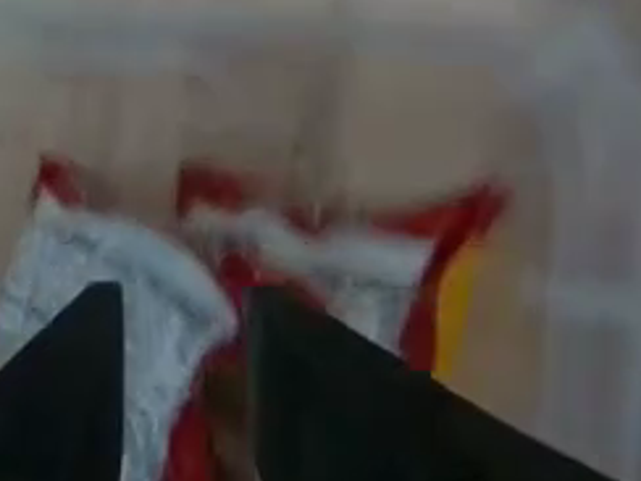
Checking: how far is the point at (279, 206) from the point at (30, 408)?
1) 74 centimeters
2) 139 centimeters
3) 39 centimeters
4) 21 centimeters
4)
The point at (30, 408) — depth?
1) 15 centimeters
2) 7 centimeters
2)
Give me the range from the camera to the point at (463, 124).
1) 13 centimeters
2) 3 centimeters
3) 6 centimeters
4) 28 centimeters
4)
